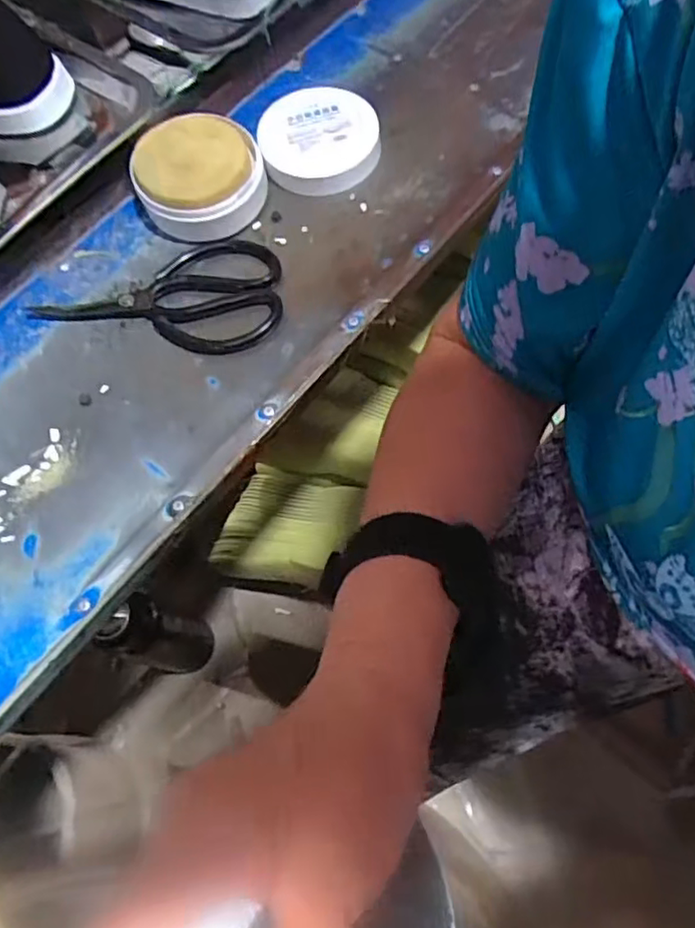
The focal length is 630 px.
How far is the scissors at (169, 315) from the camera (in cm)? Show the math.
Edges: (34, 319), (261, 244)
Actual size across the line of sight: about 18.9 cm
Size in the image = sqrt((261 - 34)^2 + (319 - 244)^2) = 239 px
Distance from the camera = focal length * actual size / size in the image = 630 * 18.9 / 239 = 49.8 cm
